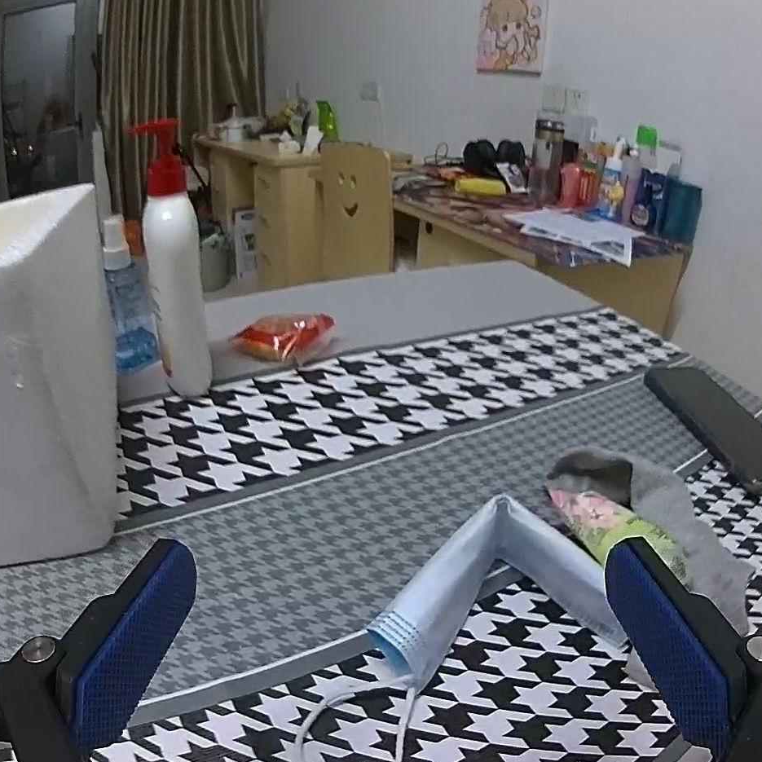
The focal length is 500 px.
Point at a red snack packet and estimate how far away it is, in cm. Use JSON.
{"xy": [286, 335], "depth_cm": 39.4}
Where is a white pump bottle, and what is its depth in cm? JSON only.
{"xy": [176, 286], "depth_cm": 30.3}
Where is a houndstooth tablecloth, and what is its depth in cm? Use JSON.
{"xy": [363, 416], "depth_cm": 34.7}
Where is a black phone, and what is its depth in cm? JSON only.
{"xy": [718, 429], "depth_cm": 34.0}
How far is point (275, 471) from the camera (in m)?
0.29
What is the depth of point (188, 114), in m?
2.93
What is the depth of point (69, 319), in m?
0.20
